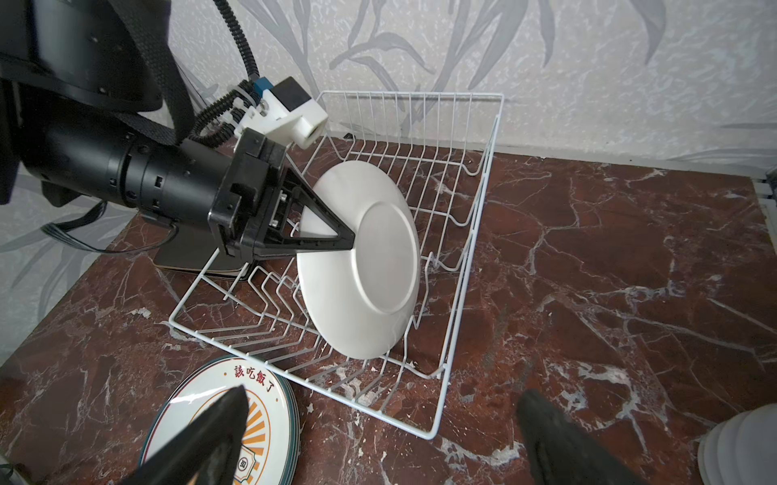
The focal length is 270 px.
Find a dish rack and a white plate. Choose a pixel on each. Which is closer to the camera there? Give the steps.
Dish rack: pixel (427, 135), depth ~ 59.4 cm
White plate: pixel (360, 285), depth ~ 25.2 cm
Compare the depths: 25.2 < 59.4
Closer to the camera: white plate
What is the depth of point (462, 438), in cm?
31.6
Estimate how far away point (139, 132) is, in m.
0.175
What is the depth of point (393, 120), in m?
0.601
